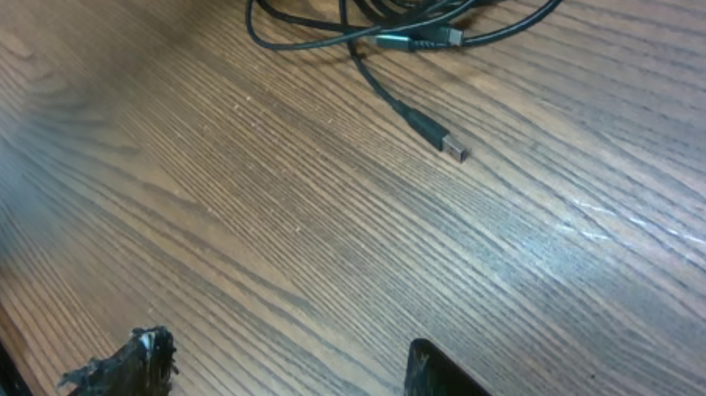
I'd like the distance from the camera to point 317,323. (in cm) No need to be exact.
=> 30 centimeters
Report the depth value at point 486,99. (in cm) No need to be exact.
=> 28 centimeters
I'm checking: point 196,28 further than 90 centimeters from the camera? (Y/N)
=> N
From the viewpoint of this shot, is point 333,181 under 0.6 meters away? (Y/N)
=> Y
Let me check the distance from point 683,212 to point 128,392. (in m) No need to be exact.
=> 0.25 meters
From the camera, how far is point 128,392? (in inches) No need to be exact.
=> 3 inches
